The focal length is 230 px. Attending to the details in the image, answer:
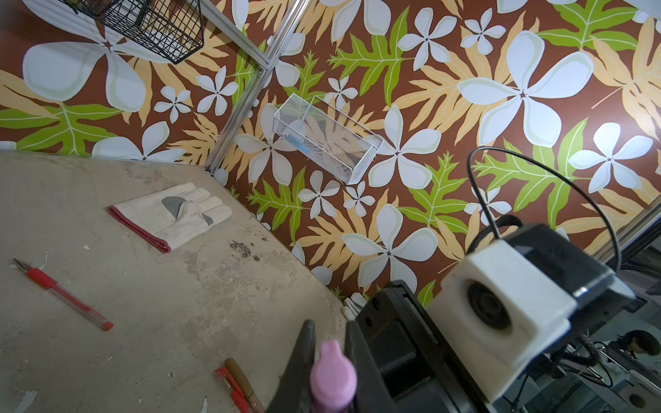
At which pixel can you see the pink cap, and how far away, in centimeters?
(332,379), 6.0 centimeters

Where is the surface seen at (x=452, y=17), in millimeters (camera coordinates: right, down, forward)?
(321, -452, 599)

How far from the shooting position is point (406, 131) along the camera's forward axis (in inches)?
25.70

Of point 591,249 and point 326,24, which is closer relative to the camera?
point 591,249

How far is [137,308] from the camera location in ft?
1.081

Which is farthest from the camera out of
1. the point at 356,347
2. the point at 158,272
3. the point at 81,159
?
the point at 81,159

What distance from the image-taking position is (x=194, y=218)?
52.5 centimetres

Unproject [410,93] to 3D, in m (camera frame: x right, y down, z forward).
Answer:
(0.227, -0.286, 0.642)

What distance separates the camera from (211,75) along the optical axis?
639 millimetres

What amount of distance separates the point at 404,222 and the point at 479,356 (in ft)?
1.906

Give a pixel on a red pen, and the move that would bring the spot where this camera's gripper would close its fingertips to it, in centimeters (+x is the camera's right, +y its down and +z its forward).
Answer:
(64, 297), offset (-32.9, 5.7, 19.4)

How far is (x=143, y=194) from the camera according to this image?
50.7cm

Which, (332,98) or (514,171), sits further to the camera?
(332,98)

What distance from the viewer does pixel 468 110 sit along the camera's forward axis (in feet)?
1.982

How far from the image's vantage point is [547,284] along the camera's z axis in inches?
3.18

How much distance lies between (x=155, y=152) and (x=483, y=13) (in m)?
0.929

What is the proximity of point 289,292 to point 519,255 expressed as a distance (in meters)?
0.541

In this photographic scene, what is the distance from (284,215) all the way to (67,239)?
511mm

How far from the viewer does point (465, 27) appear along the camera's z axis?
0.592 meters
